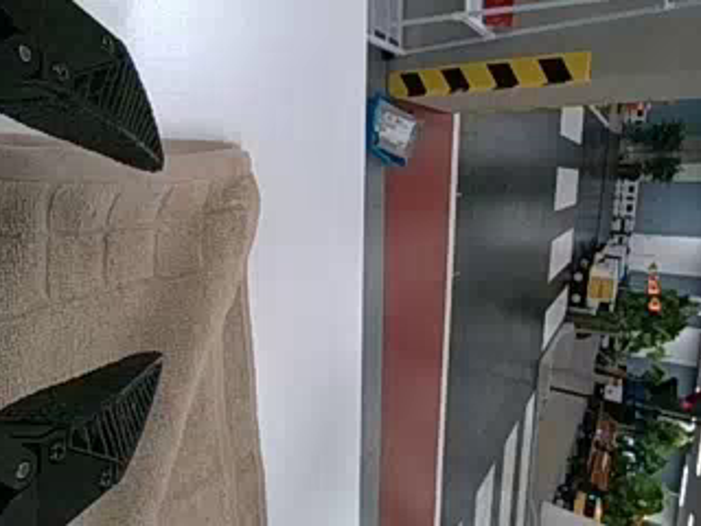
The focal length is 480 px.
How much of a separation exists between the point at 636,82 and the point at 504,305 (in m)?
2.92

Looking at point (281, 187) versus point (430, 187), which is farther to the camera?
point (430, 187)

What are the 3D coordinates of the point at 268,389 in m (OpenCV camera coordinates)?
(-0.064, 0.098, 0.366)

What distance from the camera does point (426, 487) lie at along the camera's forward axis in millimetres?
3101

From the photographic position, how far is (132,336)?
0.24 meters

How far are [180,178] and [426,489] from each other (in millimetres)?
3284

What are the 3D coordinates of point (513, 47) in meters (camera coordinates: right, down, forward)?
(0.604, -0.801, 1.765)

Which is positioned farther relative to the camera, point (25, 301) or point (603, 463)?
point (603, 463)

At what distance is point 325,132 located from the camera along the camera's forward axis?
390mm

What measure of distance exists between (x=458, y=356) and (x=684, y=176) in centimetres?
1250.6

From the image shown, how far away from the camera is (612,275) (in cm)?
775.6

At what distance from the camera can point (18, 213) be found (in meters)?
0.19

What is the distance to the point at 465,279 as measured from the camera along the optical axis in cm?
335.6

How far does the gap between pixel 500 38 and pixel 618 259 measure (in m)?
7.74

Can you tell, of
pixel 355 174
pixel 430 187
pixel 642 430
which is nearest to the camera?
pixel 355 174

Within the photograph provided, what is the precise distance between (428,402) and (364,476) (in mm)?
795

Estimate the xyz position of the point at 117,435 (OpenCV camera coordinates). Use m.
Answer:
(-0.077, 0.057, 0.153)

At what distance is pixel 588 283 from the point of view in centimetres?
803.5

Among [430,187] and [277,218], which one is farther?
[430,187]

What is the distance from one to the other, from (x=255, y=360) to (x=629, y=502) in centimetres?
1112.9

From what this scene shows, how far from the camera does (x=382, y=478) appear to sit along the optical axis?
2.48 meters

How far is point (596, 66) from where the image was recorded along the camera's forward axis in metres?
1.68

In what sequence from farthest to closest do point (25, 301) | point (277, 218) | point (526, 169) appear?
point (526, 169) > point (277, 218) > point (25, 301)
